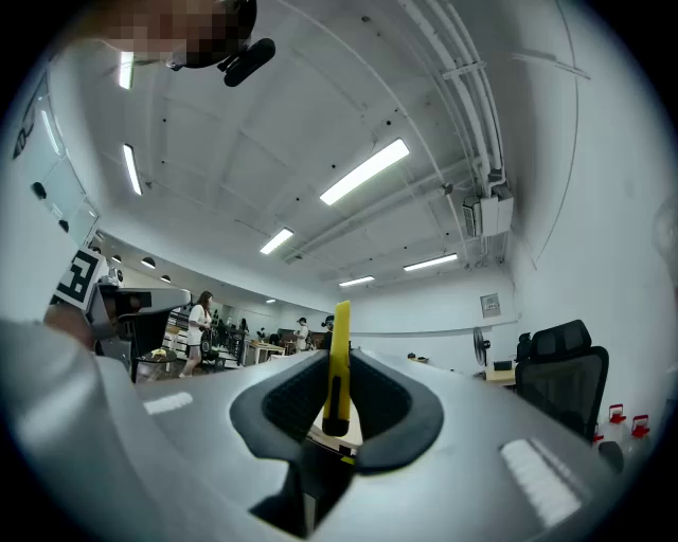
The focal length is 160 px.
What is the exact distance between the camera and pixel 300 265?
5421 millimetres

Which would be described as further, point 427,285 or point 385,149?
point 427,285

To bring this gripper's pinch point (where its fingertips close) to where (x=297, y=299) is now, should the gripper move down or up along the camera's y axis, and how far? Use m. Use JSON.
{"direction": "down", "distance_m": 0.904}

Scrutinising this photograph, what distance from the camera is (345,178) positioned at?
1694 mm

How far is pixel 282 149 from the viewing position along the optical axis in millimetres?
2100

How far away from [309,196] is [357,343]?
5269 millimetres

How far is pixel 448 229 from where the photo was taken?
10.209 ft

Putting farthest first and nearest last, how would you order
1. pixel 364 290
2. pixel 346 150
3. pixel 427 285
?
1. pixel 364 290
2. pixel 427 285
3. pixel 346 150

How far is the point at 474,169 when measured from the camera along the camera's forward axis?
1587mm

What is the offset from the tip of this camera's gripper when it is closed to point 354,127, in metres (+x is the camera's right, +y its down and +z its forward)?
(0.210, -2.017, 1.651)

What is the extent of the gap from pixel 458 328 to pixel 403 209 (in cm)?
354.9

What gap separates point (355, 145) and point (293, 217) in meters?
2.095

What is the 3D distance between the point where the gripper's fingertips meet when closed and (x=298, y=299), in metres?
5.336

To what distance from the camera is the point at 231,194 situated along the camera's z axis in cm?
288.1

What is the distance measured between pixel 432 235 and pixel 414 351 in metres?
3.440

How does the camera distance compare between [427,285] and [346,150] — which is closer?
[346,150]

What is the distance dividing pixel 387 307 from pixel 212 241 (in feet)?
18.612

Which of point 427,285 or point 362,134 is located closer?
point 362,134

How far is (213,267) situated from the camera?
3.420 m

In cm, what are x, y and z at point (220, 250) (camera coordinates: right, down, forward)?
(-312.5, -52.5, 362.7)

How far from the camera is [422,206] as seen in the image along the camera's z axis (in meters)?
2.740

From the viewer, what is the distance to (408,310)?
4.798 metres

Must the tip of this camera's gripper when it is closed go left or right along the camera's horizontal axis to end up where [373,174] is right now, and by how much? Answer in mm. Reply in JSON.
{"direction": "right", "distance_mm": 384}

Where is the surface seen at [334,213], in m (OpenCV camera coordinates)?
(-0.115, -1.231, 3.330)

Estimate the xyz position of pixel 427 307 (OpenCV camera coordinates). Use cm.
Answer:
(265.6, 112.9, 440.7)

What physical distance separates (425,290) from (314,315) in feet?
14.737

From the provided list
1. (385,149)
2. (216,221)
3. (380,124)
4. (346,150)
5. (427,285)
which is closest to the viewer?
(385,149)
